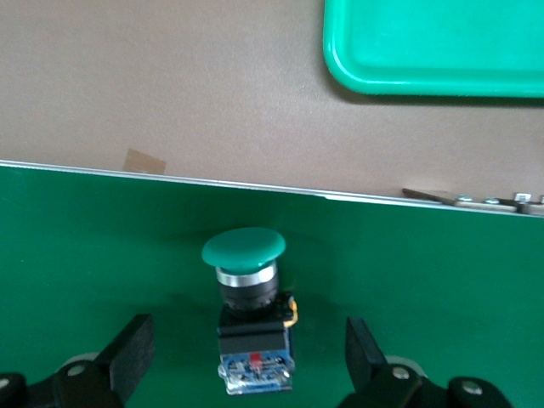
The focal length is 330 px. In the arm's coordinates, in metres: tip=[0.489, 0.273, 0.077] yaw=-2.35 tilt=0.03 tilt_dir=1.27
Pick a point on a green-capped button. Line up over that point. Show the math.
Green-capped button: pixel (245, 290)
Going straight down, the gripper lands at: (252, 325)
Offset right in the image ~ -0.003 m
Offset up in the image ~ 0.023 m
Image right, in the arm's axes = (cos(yaw), sin(yaw)) = (cos(-2.35), sin(-2.35)) = (-0.703, -0.711)
Image up, in the arm's axes = (-sin(yaw), cos(yaw)) = (0.711, -0.703)
Move = offset right * image right + offset up * image up = -0.003 * (-0.703, -0.711) + 0.023 * (0.711, -0.703) = (0.018, -0.014) m
Target = tip + move = (0.489, 0.273) + (0.018, -0.014) = (0.507, 0.259) m
Distance to move = sqrt(0.018**2 + (-0.014)**2) = 0.023 m
Lined up before the move (within 0.02 m)? 0.023 >= 0.02, so no
